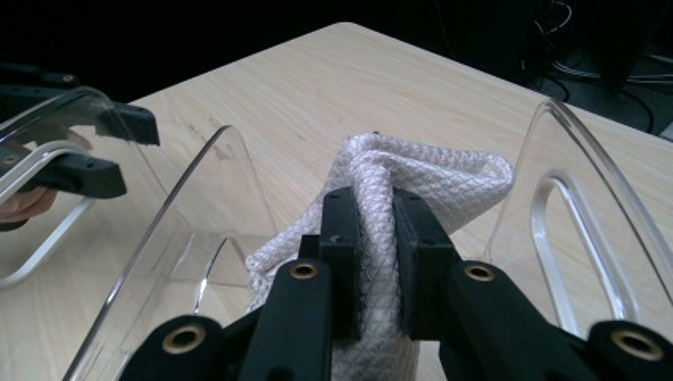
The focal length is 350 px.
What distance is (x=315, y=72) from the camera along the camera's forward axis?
0.478 meters

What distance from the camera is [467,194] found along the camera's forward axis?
0.374 ft

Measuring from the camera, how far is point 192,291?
0.837 ft

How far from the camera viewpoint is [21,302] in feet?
0.846

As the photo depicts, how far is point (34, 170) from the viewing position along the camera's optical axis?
0.166m

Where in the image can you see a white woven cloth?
(429, 180)

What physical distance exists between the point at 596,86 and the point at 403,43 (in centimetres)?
154.4

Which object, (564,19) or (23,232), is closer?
(23,232)

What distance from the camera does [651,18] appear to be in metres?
1.178

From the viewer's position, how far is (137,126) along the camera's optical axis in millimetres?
212

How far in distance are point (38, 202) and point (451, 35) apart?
5.178 ft

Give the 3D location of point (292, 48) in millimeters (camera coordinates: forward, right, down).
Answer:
(537, -66, -224)

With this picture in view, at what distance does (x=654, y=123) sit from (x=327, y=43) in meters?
1.535

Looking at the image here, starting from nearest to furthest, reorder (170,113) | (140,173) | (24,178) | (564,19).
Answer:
(24,178) → (140,173) → (170,113) → (564,19)

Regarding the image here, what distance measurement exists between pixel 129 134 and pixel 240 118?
0.202 m

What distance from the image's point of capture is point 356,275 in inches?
3.02

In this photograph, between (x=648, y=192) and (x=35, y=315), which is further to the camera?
(x=648, y=192)

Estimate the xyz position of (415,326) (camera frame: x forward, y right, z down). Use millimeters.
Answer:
(76, 18, 30)
